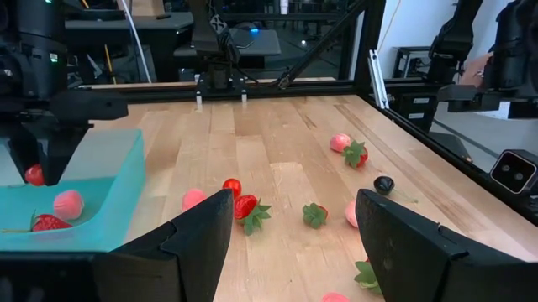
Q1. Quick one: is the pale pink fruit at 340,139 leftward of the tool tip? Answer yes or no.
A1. No

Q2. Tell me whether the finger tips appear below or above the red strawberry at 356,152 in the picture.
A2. Below

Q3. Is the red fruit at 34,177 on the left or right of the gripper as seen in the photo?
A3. Left

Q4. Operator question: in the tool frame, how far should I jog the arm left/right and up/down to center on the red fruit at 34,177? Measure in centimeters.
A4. Left by 26.1 centimeters, down by 6.6 centimeters

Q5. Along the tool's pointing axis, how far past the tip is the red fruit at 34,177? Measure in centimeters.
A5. Roughly 16.2 centimeters

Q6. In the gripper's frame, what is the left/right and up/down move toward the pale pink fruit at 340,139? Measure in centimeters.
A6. Right by 10.1 centimeters, down by 7.4 centimeters

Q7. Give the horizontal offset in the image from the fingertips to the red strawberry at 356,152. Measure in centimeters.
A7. Right by 11.2 centimeters

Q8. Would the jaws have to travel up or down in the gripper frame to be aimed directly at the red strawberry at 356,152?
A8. Down

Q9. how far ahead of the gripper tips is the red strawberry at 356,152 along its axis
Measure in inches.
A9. Roughly 10.9 inches

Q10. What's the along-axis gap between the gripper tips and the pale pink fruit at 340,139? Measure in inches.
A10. Roughly 12.8 inches

